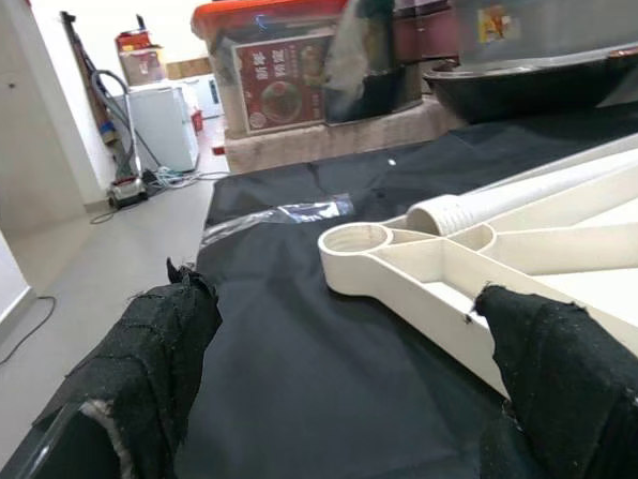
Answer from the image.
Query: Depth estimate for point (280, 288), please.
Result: roughly 32.5 centimeters
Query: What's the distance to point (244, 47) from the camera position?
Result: roughly 89.0 centimeters
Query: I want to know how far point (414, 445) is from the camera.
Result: roughly 18.8 centimeters
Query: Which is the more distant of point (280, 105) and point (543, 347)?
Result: point (280, 105)
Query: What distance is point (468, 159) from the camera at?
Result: roughly 54.1 centimeters
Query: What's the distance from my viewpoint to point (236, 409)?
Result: roughly 22.1 centimeters
